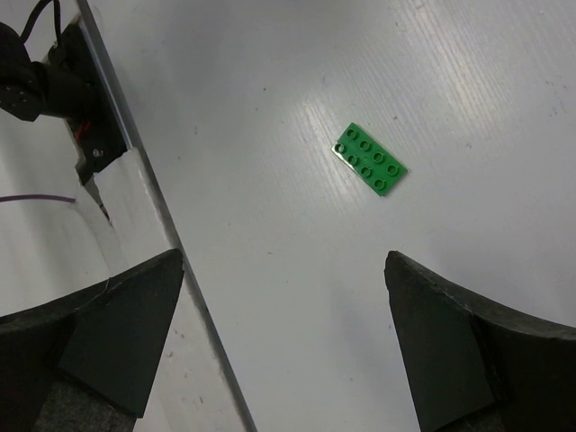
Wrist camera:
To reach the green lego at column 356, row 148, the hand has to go right.
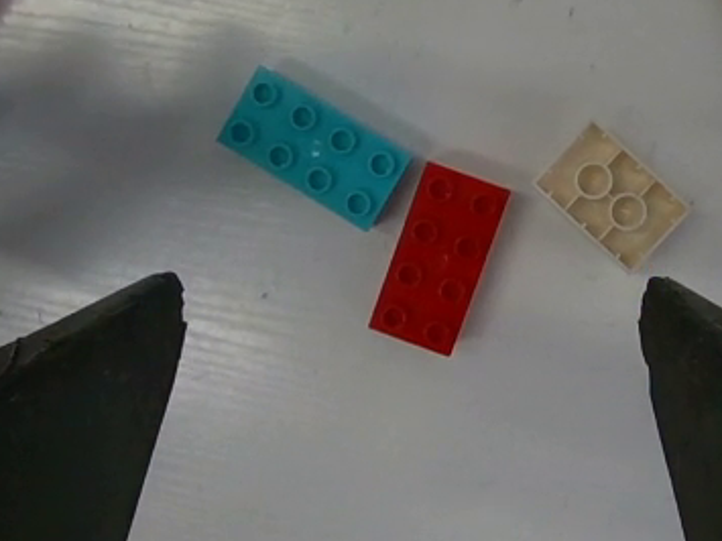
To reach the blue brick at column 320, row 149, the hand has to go left.
